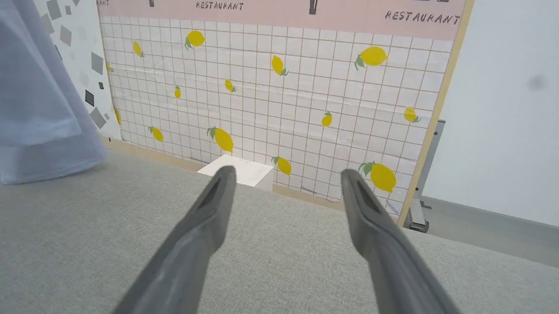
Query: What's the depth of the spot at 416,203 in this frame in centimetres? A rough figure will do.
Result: About 97 centimetres.
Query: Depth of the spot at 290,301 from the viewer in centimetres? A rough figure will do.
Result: About 25 centimetres.
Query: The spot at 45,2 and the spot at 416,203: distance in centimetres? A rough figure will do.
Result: About 175 centimetres.
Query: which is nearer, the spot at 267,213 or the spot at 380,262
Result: The spot at 380,262.
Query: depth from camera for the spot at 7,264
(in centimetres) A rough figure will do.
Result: About 26 centimetres.
